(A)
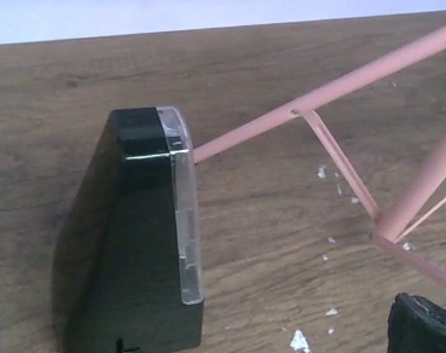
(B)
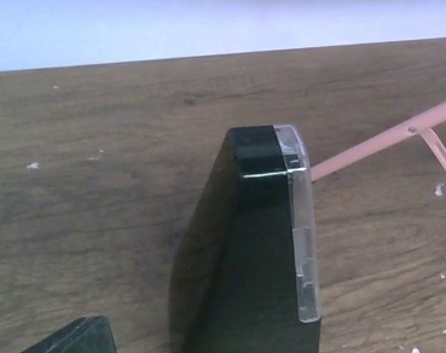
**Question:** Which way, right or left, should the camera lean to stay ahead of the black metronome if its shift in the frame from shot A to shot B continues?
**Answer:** Right.

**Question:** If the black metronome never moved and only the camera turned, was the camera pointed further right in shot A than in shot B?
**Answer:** Yes.

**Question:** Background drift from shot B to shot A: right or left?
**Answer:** Left.

